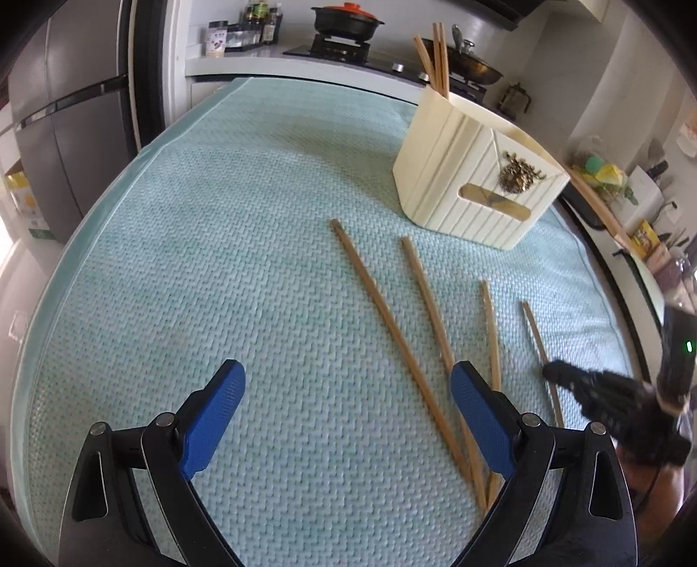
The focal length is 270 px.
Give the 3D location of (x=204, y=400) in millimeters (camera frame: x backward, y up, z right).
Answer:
(-78, -38, -49)

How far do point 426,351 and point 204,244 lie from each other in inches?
7.36

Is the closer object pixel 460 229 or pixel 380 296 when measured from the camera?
pixel 380 296

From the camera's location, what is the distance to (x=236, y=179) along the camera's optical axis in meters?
0.245

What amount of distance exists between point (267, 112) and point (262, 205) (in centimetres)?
25.6

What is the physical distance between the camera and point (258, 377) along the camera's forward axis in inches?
5.82

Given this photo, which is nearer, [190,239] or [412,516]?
[412,516]

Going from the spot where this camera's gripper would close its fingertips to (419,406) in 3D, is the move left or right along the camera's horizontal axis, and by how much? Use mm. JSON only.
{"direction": "right", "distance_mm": 48}

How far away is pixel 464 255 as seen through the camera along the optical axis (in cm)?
25.6

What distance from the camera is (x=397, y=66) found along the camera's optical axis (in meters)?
0.586

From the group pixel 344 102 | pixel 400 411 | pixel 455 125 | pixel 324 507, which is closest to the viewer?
pixel 324 507

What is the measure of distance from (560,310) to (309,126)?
0.434m

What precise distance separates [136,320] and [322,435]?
144 mm

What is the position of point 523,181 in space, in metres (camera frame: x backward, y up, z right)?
(-0.199, 0.101, 0.167)

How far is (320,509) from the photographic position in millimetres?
110

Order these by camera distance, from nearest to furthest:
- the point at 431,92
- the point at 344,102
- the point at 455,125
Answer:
1. the point at 455,125
2. the point at 431,92
3. the point at 344,102

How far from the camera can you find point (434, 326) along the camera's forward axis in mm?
196

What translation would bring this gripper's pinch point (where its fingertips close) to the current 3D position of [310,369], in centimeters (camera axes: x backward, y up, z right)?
(-2.8, -1.4, -2.1)

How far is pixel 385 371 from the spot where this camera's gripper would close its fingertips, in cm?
5.0

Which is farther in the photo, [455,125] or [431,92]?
[431,92]

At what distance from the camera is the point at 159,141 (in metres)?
0.262

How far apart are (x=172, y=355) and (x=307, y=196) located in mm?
186

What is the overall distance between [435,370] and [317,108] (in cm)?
46.3

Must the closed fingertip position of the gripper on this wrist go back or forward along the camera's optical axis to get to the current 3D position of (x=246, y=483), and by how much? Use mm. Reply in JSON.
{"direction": "back", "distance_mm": 20}

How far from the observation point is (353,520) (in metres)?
0.109

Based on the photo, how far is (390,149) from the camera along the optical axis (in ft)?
1.194

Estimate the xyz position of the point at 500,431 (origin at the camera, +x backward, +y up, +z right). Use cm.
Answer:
(-6.5, -4.4, 4.8)
